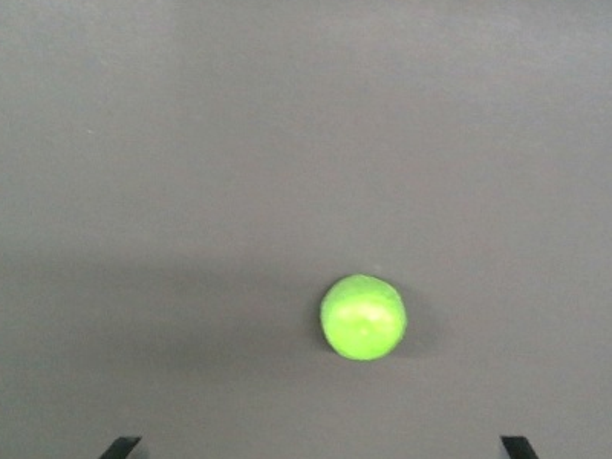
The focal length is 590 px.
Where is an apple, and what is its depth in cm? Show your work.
Pixel: (363, 319)
Edge pixels: (320, 317), (406, 317)
Size in pixels = 406 - 320 = 86 px
Physical size ≈ 7.5 cm
Depth = focal length · physical size / size in pixels = 590 · 7.5 / 86 = 51.5 cm
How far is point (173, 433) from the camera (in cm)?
60.7
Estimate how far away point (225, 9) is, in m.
0.512
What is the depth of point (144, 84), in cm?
52.7
